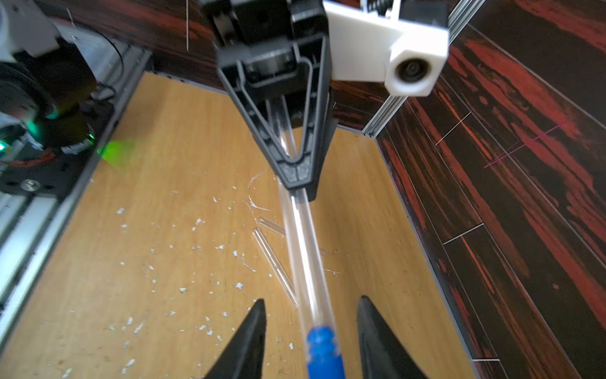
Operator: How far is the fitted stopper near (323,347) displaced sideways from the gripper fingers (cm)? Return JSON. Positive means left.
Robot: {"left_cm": -0.6}
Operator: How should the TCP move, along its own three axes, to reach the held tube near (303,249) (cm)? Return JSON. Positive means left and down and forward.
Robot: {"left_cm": 0.3, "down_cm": -1.5, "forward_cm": 1.9}
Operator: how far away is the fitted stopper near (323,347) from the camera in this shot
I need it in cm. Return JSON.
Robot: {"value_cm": 9.0}
